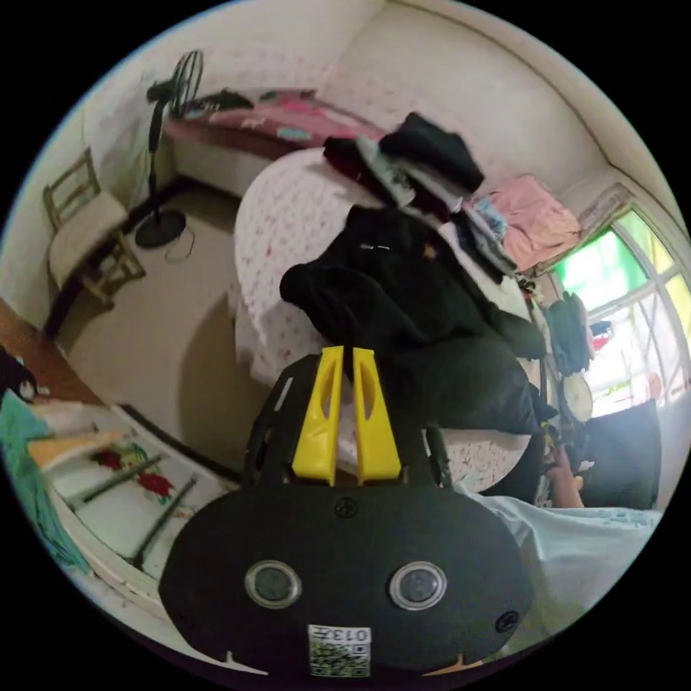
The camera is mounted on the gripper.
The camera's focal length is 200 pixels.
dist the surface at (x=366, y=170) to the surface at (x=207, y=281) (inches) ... 42.3
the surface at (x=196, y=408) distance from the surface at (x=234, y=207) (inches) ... 56.7
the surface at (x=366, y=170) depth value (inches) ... 17.2
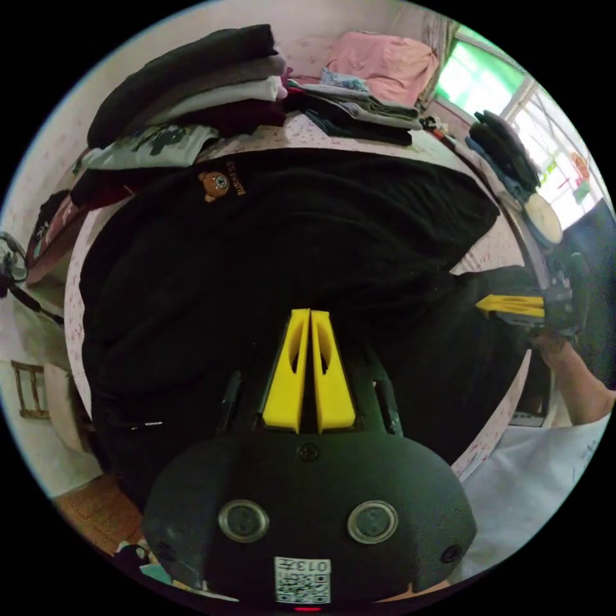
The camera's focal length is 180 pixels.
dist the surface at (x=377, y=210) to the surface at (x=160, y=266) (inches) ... 12.0
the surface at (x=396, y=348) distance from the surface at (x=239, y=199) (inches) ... 10.9
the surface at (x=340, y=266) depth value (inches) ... 7.8
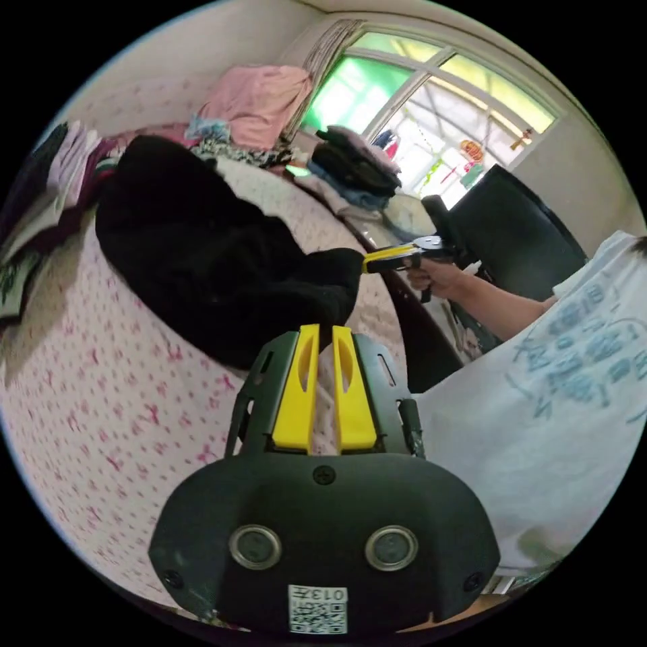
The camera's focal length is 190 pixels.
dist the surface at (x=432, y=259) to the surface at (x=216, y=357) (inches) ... 11.8
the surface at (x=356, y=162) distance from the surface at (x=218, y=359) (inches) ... 26.5
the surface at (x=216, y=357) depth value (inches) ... 6.5
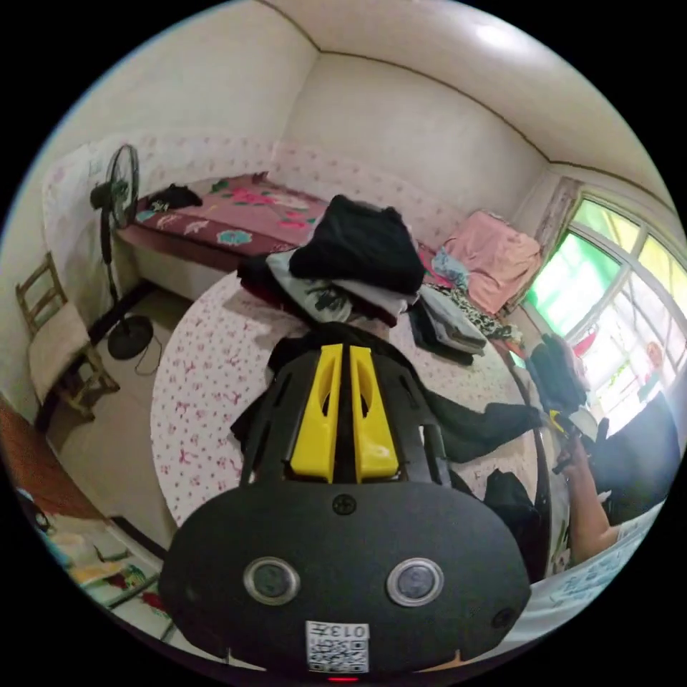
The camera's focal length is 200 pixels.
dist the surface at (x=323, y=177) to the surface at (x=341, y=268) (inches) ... 106.1
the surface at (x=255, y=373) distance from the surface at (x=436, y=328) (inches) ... 23.4
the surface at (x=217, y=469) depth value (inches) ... 10.0
